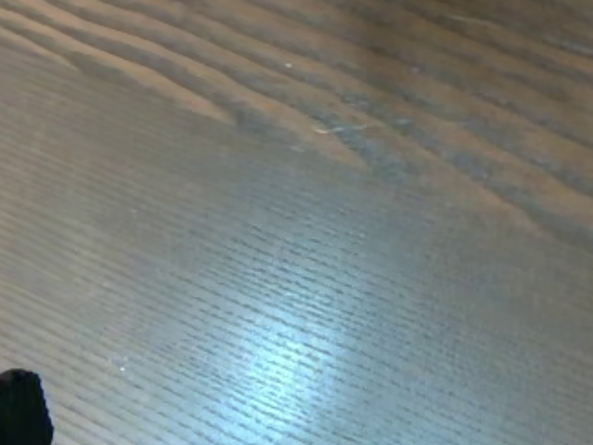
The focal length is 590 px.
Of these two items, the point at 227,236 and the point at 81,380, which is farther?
the point at 81,380

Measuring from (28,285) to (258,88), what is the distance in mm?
142

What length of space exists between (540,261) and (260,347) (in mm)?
123

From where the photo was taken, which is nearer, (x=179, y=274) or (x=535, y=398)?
(x=535, y=398)

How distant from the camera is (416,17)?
0.752ft

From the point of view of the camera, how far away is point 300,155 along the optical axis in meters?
0.25

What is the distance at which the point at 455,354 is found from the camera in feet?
0.81

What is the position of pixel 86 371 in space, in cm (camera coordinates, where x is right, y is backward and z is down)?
(-9.7, -28.0, 6.8)

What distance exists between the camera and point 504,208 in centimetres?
23.3

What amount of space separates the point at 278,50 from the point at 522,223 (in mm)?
121

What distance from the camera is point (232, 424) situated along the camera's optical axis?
0.884 feet

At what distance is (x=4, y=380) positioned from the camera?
8.9 centimetres

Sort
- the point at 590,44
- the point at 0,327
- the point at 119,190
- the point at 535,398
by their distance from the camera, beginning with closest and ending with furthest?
the point at 590,44 → the point at 535,398 → the point at 119,190 → the point at 0,327

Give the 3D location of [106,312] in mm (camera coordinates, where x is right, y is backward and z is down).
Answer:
(-86, -274, 41)

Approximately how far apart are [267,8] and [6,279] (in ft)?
0.57

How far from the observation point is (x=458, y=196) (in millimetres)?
236

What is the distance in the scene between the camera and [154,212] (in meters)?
0.26

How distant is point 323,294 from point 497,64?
0.12 m

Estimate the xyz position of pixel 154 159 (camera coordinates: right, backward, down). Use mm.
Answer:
(-62, -259, -28)

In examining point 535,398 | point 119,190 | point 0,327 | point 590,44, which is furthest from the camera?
point 0,327

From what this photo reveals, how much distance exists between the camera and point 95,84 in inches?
10.22

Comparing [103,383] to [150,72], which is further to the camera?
[103,383]

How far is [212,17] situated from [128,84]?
0.155 feet
